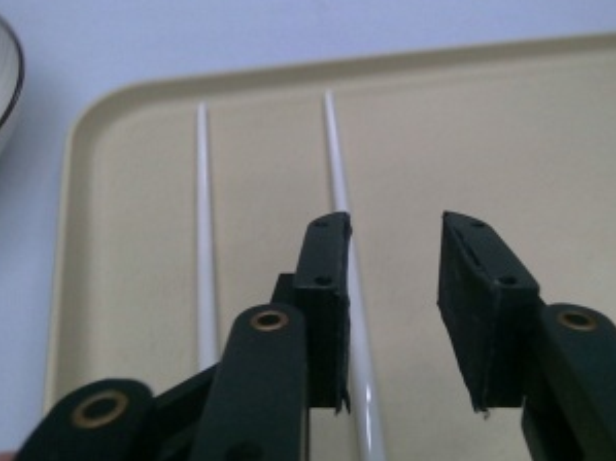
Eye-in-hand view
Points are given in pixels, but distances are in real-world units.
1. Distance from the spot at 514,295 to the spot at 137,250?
Approximately 13.5 cm.
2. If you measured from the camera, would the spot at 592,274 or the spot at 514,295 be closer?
The spot at 514,295.
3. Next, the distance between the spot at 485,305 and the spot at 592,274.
Approximately 12.0 cm.
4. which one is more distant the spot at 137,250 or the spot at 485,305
The spot at 137,250.
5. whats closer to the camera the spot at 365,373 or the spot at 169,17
The spot at 365,373.
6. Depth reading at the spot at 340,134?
Approximately 20.4 cm.
